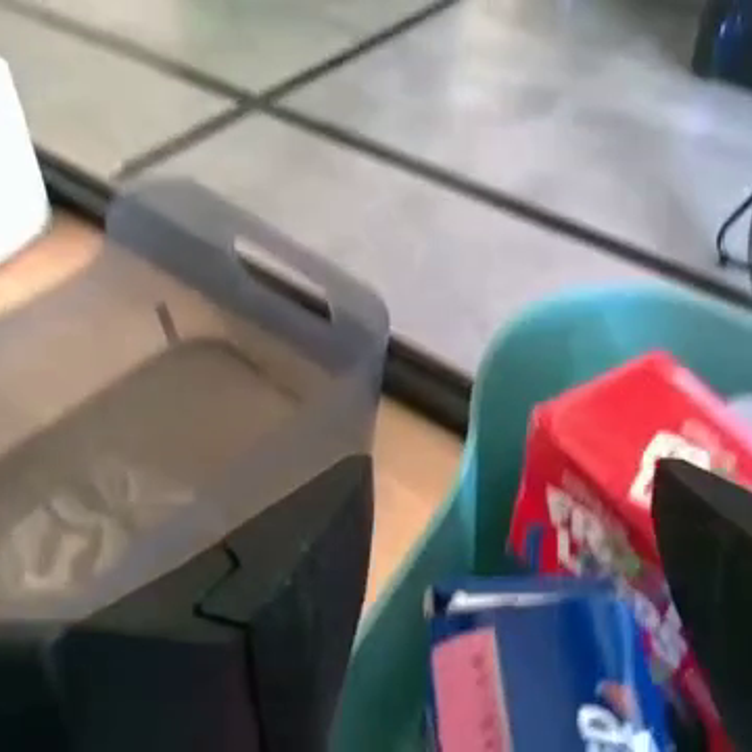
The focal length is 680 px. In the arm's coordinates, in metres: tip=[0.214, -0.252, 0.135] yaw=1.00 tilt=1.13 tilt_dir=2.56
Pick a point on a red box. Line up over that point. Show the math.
Red box: pixel (608, 427)
Going straight down, the gripper lands at: (474, 751)
Error right in the image ≈ 0.023 m
Error up in the image ≈ 0.031 m
Image right, in the arm's axes = (cos(yaw), sin(yaw)) = (cos(1.00), sin(1.00)) = (0.540, 0.841)
Image up, in the arm's axes = (-sin(yaw), cos(yaw)) = (-0.841, 0.540)
Move = error right × image right + error up × image up = 0.023 × (0.540, 0.841) + 0.031 × (-0.841, 0.540) = (-0.014, 0.036) m
Target = tip + move = (0.214, -0.252) + (-0.014, 0.036) = (0.200, -0.216) m
Distance to move = √((-0.014)² + 0.036²) = 0.039 m
Lined up before moving (within 0.02 m)? 0.039 ≥ 0.02, so no
